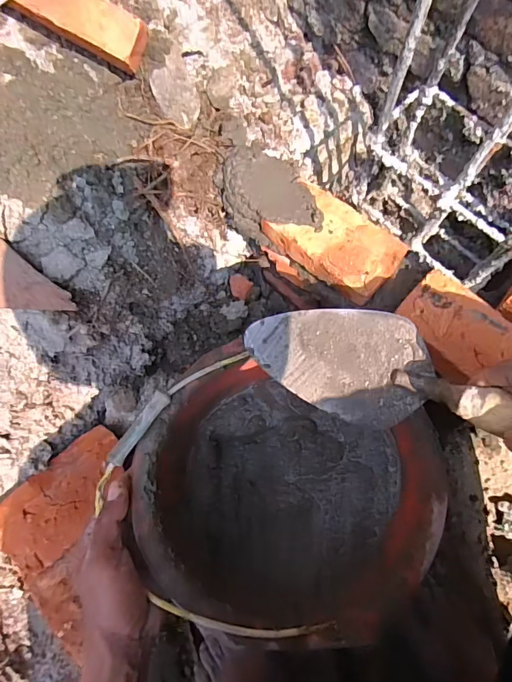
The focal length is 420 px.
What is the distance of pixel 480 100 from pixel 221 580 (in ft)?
1.967

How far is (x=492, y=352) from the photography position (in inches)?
16.32

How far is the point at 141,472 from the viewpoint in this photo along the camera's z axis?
14.72 inches

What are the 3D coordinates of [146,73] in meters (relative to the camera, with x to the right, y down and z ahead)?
(-0.117, -0.289, 0.449)

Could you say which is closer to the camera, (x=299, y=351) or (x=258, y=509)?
(x=299, y=351)

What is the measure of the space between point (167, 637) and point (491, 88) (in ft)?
2.376

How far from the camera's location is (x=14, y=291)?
410 mm

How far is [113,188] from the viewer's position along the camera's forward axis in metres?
0.459

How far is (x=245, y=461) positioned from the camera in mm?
494

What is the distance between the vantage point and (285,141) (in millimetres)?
558

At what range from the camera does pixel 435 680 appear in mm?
471

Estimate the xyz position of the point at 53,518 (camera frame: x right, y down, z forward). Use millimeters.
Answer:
(-226, 199, 466)

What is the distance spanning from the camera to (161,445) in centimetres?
38.8

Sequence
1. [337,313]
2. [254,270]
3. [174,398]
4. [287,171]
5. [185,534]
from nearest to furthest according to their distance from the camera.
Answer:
[337,313], [174,398], [185,534], [287,171], [254,270]

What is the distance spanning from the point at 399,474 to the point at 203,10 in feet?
1.943

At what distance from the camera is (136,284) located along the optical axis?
0.499m

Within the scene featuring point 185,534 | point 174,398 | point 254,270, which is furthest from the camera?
point 254,270

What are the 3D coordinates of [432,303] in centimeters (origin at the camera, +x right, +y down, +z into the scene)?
(18.2, -3.8, 43.0)

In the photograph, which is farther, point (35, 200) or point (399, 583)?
point (35, 200)

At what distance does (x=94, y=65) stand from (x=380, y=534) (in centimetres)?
58.5

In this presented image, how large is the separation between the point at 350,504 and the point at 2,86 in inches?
22.10

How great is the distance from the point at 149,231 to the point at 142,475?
0.902 ft
